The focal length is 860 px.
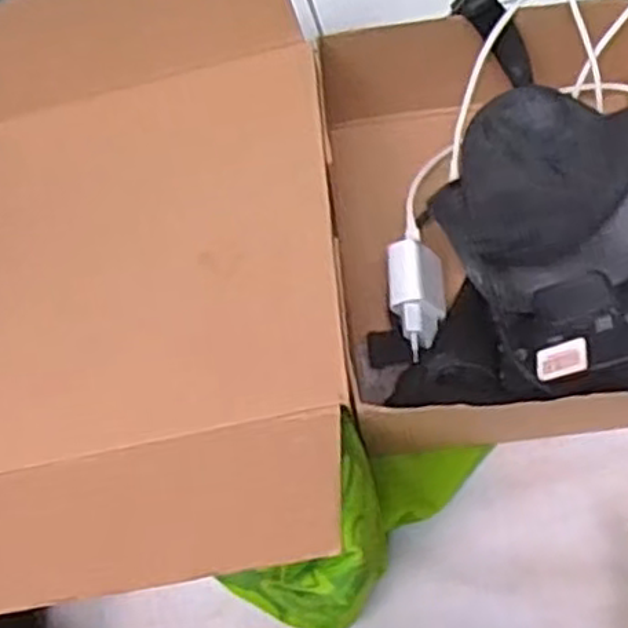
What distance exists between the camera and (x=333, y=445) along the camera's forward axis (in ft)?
1.442

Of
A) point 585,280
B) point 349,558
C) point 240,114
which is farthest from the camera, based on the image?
point 240,114

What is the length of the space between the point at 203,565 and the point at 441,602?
146 mm

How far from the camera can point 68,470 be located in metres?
0.485

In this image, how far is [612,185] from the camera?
47.5 cm

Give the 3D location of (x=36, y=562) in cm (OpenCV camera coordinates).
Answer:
(-13.9, 12.4, 45.9)

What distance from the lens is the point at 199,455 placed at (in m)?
0.471

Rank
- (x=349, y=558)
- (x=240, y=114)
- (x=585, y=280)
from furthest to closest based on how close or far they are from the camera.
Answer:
(x=240, y=114)
(x=585, y=280)
(x=349, y=558)

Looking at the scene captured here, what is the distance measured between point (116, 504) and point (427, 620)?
0.185 metres

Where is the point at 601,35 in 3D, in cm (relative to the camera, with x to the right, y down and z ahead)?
(19.4, -18.8, 55.6)

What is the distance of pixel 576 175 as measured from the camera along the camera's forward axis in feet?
1.559

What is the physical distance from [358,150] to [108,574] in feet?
1.158

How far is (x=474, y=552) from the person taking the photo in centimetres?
50.6

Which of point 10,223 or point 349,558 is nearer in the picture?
point 349,558

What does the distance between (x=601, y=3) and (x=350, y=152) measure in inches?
8.27

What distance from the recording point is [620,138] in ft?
1.550

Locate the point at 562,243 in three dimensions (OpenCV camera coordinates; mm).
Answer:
(143, -41, 484)

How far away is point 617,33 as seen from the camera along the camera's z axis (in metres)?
0.574

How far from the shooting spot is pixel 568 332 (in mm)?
488

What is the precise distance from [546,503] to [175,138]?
1.075 ft

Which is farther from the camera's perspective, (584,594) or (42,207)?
(42,207)

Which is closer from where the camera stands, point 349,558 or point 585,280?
point 349,558

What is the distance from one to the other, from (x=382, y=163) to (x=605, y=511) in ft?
0.982
